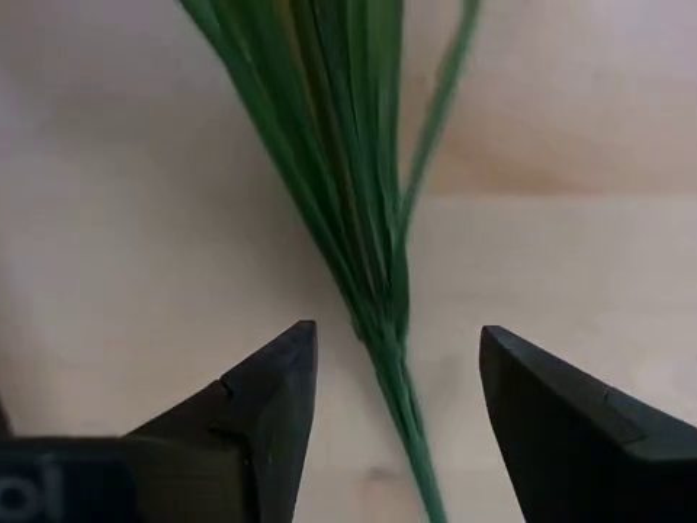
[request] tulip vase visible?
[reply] no
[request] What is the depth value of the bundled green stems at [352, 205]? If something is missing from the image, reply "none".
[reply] 4.0 in
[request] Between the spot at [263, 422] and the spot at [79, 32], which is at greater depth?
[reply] the spot at [79, 32]
